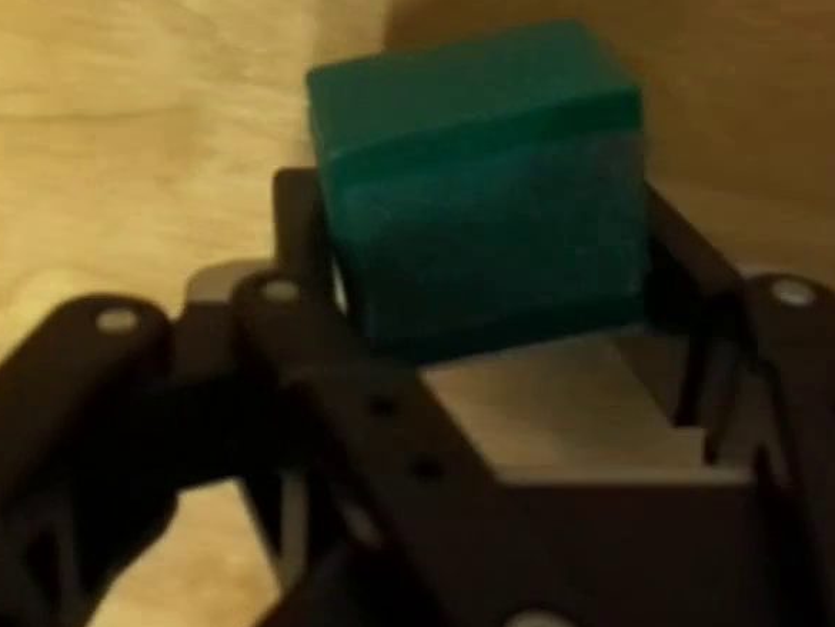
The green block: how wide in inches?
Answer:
1.7
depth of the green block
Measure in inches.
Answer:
5.8
